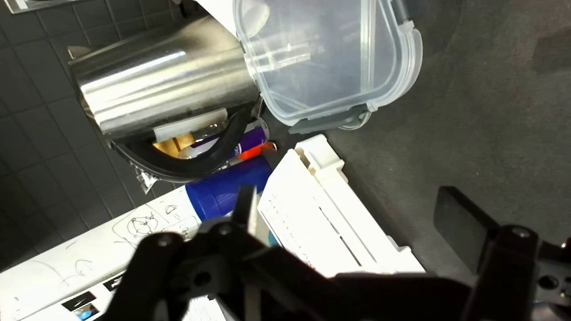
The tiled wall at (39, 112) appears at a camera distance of 544 mm.
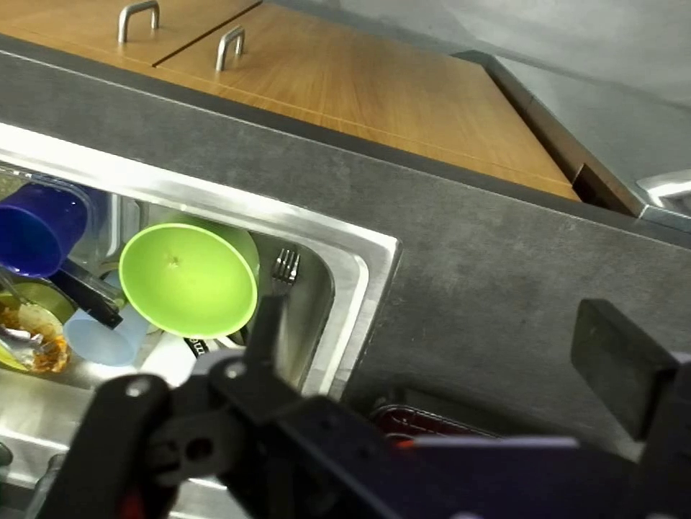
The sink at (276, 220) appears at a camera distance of 438 mm.
